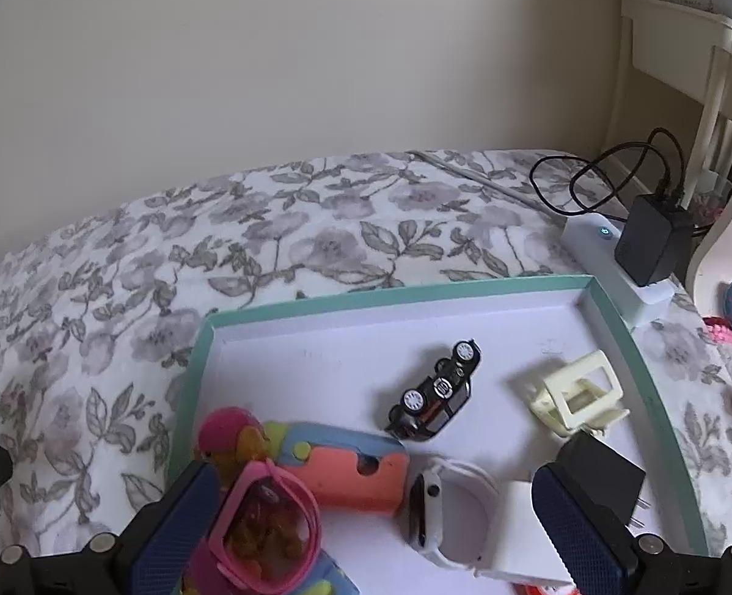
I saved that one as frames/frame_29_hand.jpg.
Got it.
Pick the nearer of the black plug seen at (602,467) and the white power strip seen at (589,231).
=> The black plug.
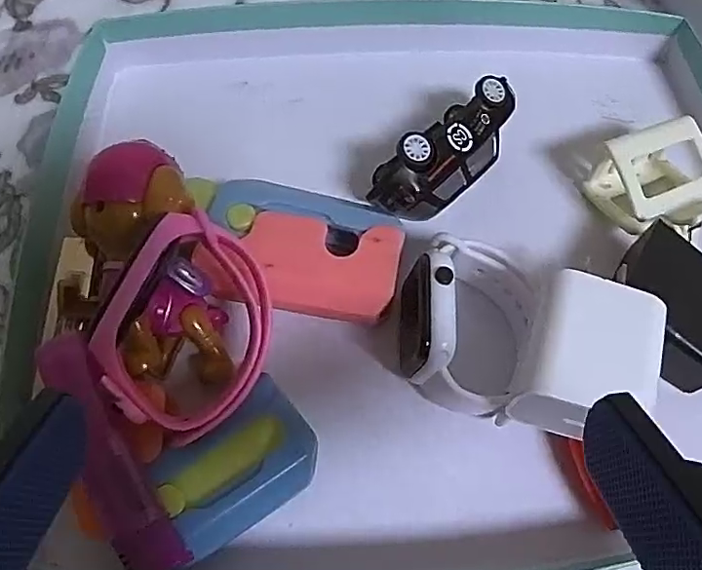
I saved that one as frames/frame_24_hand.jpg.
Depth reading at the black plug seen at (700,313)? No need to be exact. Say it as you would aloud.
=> Eighteen centimetres.
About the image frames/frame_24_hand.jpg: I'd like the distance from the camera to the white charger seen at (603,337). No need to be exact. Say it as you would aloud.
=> Sixteen centimetres.
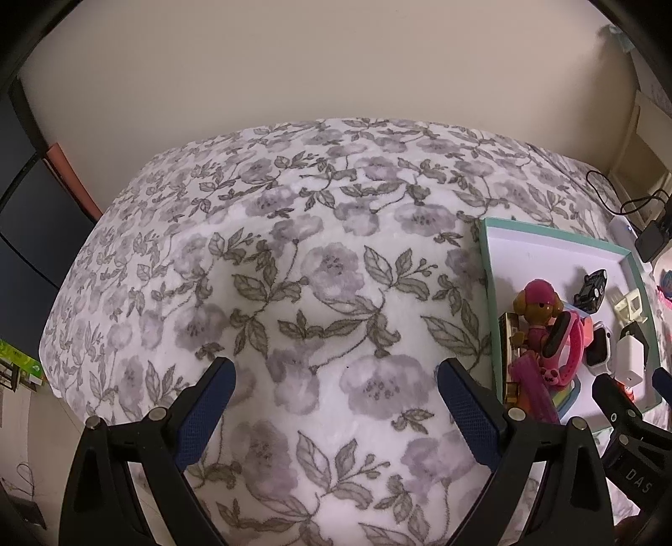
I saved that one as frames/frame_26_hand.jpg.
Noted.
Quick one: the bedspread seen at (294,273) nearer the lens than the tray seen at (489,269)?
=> No.
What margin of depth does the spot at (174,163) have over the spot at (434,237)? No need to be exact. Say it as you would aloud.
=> Twenty-three centimetres.
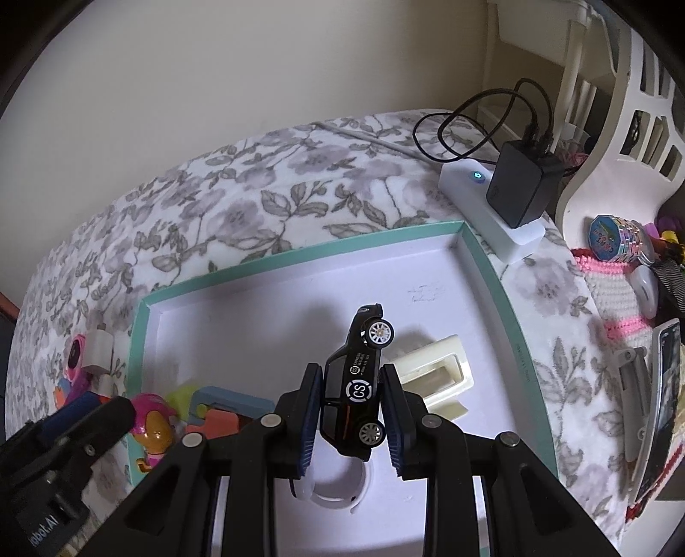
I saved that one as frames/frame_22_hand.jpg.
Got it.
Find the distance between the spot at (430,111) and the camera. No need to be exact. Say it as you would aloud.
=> Thirty-four centimetres.
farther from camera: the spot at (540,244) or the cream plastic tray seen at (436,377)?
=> The spot at (540,244).
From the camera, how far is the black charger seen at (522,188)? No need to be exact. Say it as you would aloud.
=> Fifteen centimetres.
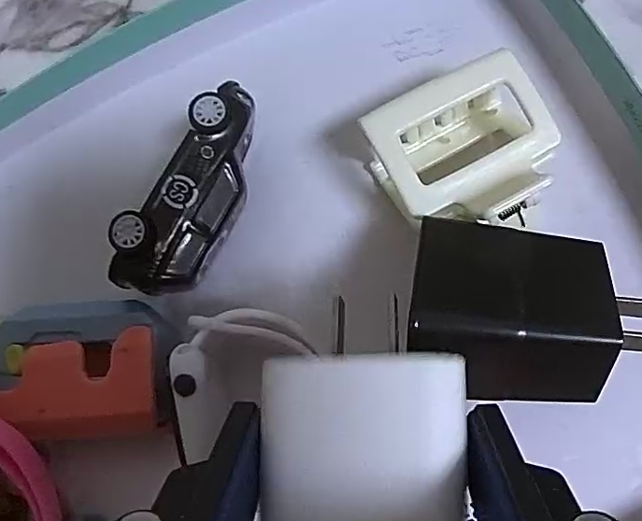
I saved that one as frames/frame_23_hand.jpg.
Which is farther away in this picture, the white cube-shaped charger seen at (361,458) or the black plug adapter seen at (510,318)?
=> The black plug adapter.
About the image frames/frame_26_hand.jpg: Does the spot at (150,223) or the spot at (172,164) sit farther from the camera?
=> The spot at (172,164).
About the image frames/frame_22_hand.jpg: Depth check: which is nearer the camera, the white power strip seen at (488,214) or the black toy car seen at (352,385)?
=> The black toy car.
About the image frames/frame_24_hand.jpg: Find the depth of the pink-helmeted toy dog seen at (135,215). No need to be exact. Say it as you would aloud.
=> Eighteen centimetres.
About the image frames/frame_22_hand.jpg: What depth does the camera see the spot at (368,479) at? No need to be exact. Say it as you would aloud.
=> Thirteen centimetres.
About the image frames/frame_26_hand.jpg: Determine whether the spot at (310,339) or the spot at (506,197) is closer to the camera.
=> The spot at (310,339).
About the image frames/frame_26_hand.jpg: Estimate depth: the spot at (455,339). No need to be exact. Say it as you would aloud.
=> Twenty-two centimetres.
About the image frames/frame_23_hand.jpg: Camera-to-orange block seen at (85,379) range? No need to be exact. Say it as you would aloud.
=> Sixteen centimetres.
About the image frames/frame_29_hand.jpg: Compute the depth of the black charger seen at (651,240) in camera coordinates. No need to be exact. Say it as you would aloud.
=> Twenty-two centimetres.
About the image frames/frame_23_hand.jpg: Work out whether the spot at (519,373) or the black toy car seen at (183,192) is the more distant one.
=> The black toy car seen at (183,192).
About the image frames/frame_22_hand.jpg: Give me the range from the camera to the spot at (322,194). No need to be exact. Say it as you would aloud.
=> Twenty-six centimetres.
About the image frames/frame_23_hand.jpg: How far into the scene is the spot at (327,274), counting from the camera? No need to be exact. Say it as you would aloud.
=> Eighteen centimetres.
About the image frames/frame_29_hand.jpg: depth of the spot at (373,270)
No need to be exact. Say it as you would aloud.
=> Thirty-one centimetres.
